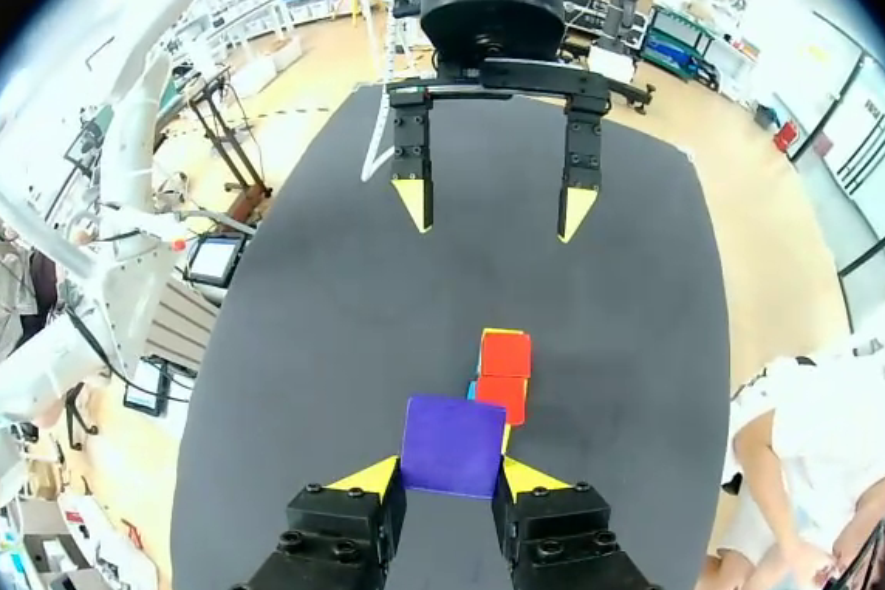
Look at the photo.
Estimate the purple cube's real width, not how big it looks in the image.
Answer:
2.8 cm
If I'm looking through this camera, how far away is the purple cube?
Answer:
9.3 cm
